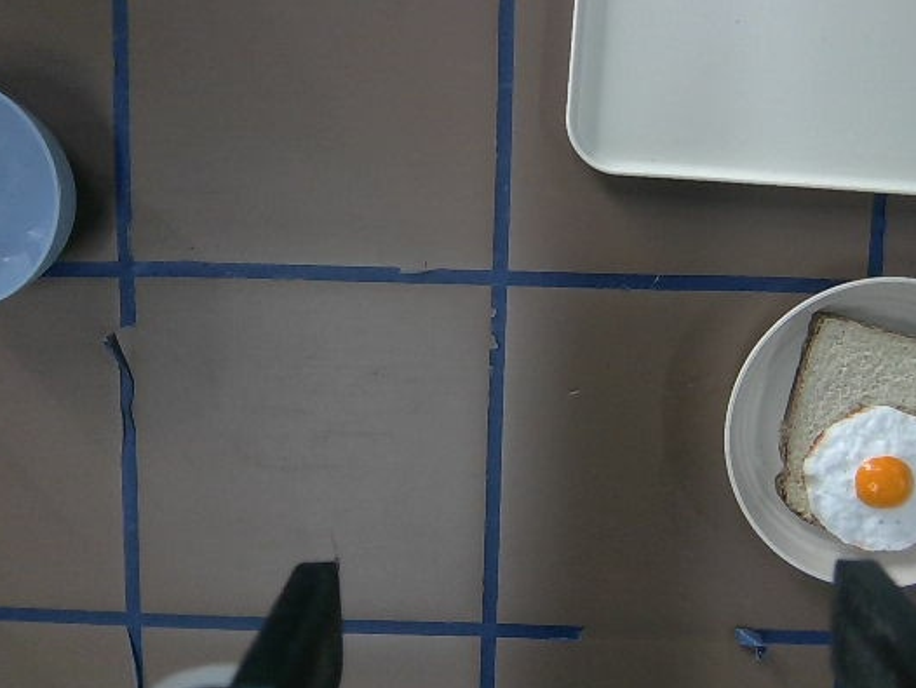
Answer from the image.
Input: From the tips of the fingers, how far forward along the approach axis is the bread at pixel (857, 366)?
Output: 0.343 m.
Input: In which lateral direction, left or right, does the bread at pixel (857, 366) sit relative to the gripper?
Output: Right.
